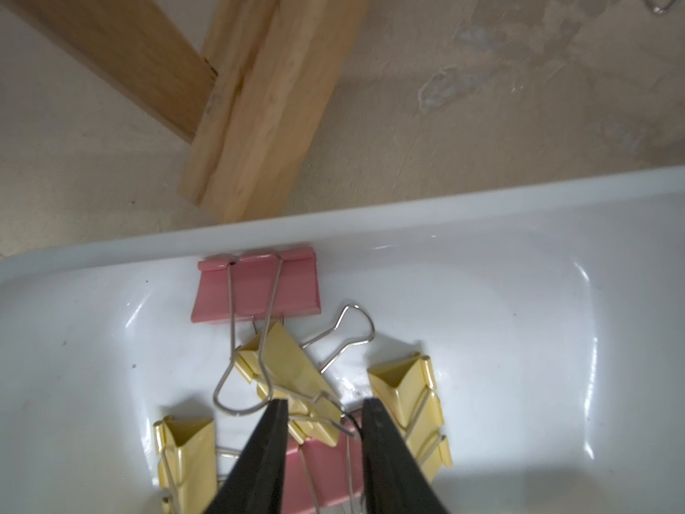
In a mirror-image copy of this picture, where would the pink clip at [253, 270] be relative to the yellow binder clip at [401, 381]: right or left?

Right.

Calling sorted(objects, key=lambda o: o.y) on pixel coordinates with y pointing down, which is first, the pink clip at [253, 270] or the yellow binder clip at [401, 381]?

The pink clip.

